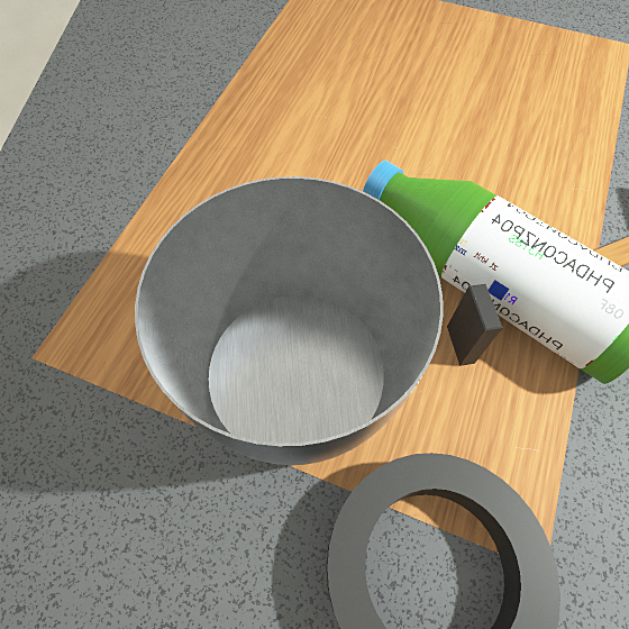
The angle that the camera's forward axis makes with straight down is 28°.
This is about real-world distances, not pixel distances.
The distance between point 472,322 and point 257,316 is 5.4 inches.
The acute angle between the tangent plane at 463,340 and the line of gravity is 0°.
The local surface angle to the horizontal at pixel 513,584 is 90°.
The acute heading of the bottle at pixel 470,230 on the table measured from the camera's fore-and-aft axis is 50°.
